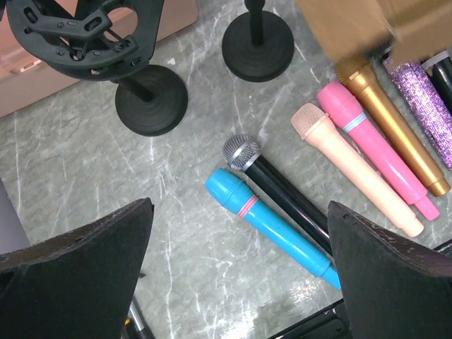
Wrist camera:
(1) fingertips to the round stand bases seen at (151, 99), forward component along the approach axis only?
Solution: 285 millimetres
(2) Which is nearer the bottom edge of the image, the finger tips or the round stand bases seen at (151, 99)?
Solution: the finger tips
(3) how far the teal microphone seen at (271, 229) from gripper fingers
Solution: 274 millimetres
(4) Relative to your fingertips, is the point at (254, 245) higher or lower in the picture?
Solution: lower
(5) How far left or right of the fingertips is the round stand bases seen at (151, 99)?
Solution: 145 millimetres to the left
